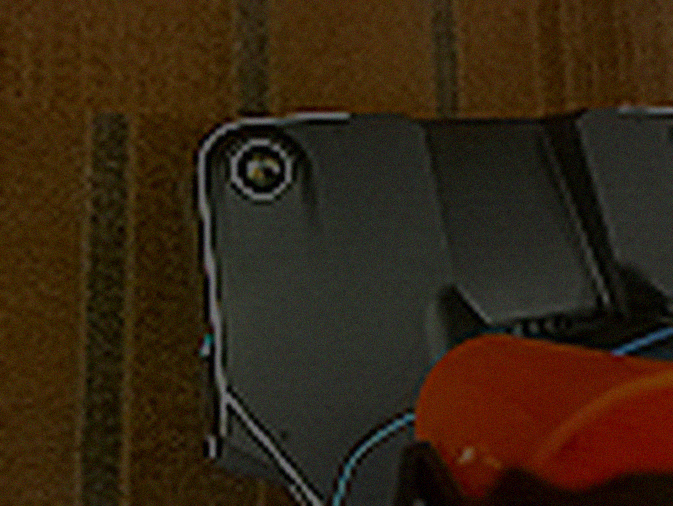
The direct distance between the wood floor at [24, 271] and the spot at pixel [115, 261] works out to 11 centimeters.
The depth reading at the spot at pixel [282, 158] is 46 centimeters.
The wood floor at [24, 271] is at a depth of 66 centimeters.
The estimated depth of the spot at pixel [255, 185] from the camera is 45 centimeters.
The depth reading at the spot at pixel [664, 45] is 95 centimeters.
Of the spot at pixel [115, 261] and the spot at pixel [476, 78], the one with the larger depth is the spot at pixel [476, 78].
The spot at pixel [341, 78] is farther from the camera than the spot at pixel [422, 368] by 35 centimeters.
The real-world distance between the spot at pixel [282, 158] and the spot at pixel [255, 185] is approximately 4 centimeters.
